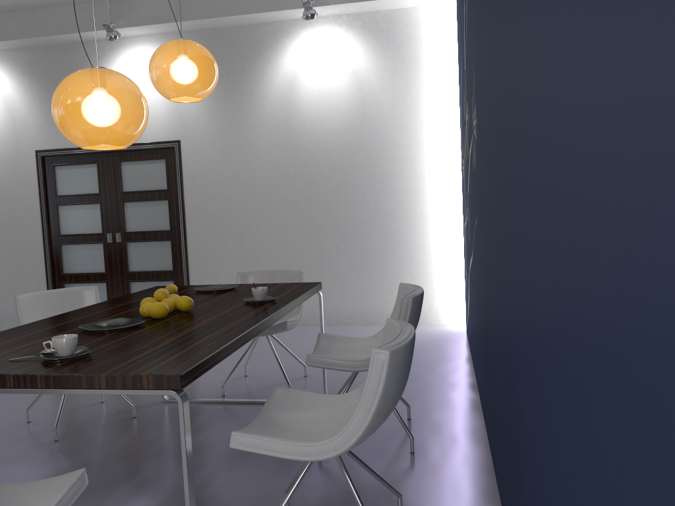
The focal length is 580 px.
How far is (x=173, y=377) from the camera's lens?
1702 mm

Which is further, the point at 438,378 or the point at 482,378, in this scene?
the point at 438,378

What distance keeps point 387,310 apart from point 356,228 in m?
0.92

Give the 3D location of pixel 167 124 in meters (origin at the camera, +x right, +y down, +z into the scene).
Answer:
(-1.84, -1.40, 6.35)

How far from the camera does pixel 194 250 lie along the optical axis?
6417 millimetres

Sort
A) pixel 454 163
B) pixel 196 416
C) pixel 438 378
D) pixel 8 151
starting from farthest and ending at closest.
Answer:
pixel 8 151
pixel 454 163
pixel 438 378
pixel 196 416

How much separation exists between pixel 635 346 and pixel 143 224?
642 centimetres

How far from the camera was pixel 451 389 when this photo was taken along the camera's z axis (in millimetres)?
3918

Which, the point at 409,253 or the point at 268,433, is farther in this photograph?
the point at 409,253

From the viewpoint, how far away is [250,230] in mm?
6286

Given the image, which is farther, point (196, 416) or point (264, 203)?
point (264, 203)

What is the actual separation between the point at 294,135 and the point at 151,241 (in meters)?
2.00

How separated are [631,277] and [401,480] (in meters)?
2.24

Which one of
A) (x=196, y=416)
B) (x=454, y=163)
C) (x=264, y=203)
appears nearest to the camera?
(x=196, y=416)

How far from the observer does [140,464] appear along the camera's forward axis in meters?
2.96

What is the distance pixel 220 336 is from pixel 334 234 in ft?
13.1

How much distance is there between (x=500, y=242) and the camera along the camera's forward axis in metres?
2.06

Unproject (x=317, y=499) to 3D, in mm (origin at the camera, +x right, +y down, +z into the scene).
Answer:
(-86, 1060, 2511)

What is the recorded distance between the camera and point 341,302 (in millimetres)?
6181

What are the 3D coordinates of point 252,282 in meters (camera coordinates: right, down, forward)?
(-0.64, 0.22, 4.38)

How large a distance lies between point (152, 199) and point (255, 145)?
133cm

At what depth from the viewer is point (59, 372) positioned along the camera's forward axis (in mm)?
1785

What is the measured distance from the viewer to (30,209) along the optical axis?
673 cm
